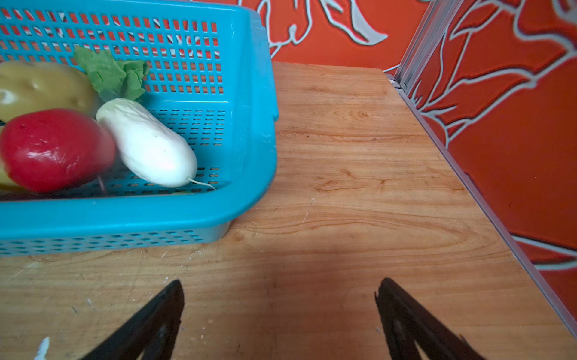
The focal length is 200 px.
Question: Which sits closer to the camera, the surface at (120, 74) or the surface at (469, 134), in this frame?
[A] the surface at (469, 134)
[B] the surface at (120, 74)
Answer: [B]

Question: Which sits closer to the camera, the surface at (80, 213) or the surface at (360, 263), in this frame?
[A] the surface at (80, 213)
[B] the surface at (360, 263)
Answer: [A]

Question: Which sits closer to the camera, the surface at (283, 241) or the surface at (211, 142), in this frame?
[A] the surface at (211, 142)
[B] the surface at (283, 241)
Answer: [B]

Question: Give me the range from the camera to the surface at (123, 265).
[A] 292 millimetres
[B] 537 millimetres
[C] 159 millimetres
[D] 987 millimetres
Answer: [C]

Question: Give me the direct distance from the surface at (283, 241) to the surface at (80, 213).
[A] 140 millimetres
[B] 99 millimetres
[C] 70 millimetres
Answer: [A]

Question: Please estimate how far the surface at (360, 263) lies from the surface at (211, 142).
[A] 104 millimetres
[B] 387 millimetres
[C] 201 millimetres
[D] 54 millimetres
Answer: [C]

